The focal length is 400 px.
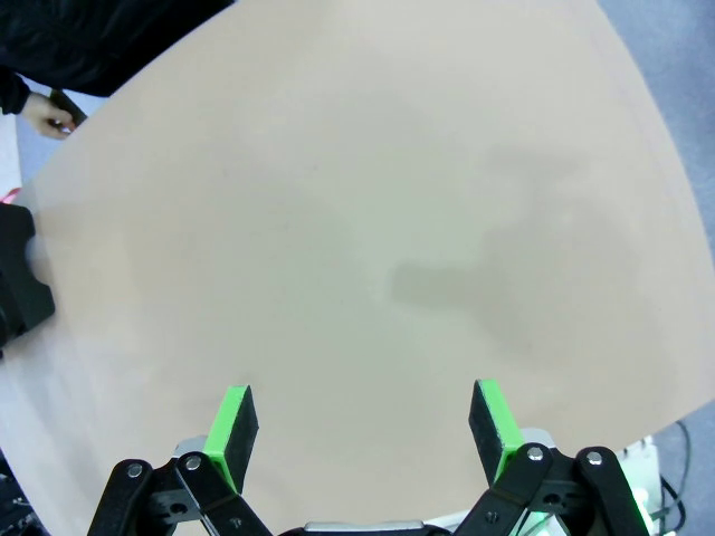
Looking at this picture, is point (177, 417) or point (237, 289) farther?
point (177, 417)

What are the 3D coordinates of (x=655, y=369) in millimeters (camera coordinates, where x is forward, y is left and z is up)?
(312, -289, -90)

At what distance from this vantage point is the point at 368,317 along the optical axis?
0.365 meters

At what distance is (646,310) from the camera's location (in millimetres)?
310

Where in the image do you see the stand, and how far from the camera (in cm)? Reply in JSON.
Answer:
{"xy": [18, 278], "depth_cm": 40.0}

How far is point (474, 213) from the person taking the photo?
33.6 cm

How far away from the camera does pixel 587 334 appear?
32.5 cm

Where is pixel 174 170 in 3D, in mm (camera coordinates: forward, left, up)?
(392, 195, 114)

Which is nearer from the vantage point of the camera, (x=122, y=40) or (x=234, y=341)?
(x=234, y=341)

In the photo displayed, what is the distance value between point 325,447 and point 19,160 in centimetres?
238.7

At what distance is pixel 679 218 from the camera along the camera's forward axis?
11.52 inches

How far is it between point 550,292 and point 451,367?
4.39 inches

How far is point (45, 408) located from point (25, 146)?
1.977m

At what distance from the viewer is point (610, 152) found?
0.303 m

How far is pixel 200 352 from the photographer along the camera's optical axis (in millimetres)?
408

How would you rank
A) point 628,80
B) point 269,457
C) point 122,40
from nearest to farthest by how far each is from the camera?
point 628,80 → point 269,457 → point 122,40

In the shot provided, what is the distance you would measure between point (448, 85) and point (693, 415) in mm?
1498

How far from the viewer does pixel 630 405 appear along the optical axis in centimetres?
32.0
